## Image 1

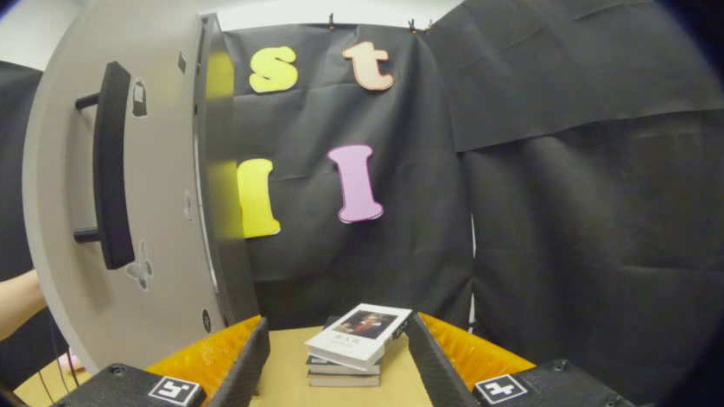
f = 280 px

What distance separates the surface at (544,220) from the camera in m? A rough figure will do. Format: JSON {"estimate_m": 0.68}
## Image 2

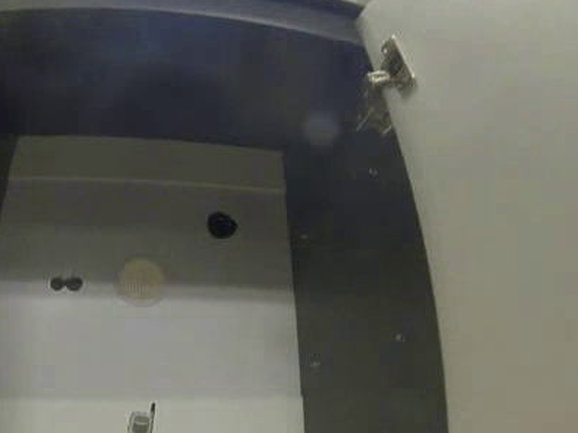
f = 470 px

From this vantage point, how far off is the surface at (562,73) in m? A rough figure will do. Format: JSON {"estimate_m": 0.19}
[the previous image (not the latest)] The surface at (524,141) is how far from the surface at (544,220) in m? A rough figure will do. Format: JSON {"estimate_m": 0.26}
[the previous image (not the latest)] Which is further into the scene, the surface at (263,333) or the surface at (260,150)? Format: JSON {"estimate": "surface at (260,150)"}
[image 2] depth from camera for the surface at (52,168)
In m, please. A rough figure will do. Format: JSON {"estimate_m": 0.47}
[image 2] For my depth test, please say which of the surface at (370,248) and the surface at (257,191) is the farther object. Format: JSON {"estimate": "surface at (257,191)"}
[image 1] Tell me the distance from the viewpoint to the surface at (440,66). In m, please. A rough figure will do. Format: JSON {"estimate_m": 0.94}
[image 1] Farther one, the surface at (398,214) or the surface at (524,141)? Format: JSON {"estimate": "surface at (398,214)"}
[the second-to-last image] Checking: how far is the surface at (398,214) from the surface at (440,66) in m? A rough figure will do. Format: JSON {"estimate_m": 0.68}
